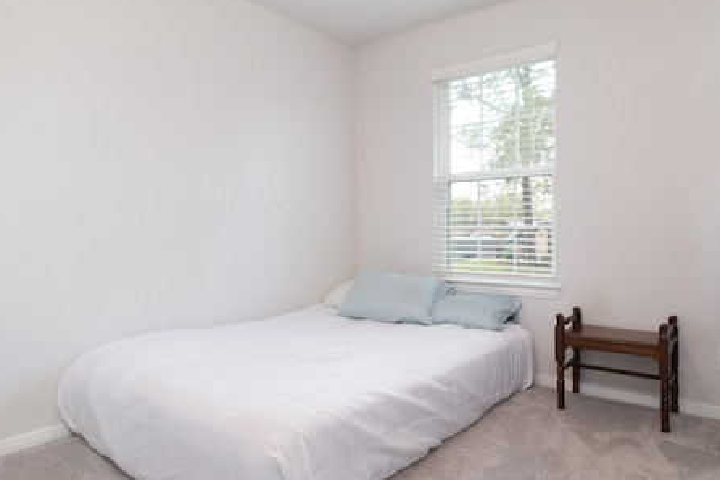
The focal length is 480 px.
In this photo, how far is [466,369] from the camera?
2.42 metres

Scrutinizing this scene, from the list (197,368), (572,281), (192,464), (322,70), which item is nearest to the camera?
(192,464)

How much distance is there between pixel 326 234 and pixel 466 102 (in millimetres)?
1504

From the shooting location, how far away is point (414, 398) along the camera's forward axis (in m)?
2.08

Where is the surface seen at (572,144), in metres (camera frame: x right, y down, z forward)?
(1.35, -0.61, 2.93)

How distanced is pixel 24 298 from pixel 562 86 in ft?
10.5

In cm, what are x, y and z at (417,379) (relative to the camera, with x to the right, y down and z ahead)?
(27, 63, 216)

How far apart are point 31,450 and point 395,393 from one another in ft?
5.99

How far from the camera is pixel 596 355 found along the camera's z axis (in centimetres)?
282

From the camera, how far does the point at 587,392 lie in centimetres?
286

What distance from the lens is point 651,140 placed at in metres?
2.62

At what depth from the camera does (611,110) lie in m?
2.77

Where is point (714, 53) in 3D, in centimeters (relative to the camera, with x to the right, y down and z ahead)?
(191, -100, 240)

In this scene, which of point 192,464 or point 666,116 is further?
point 666,116

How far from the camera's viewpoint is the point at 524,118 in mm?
3184

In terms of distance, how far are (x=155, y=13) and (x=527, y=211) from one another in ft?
8.47

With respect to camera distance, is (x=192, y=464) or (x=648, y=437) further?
(x=648, y=437)

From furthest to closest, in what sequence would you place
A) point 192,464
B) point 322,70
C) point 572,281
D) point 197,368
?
point 322,70 > point 572,281 > point 197,368 > point 192,464

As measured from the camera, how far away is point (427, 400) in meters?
2.15

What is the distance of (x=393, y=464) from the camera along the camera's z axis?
6.43 feet

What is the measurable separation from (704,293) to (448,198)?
1.82 metres

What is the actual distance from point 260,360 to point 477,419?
3.87ft

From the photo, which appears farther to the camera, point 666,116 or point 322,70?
point 322,70
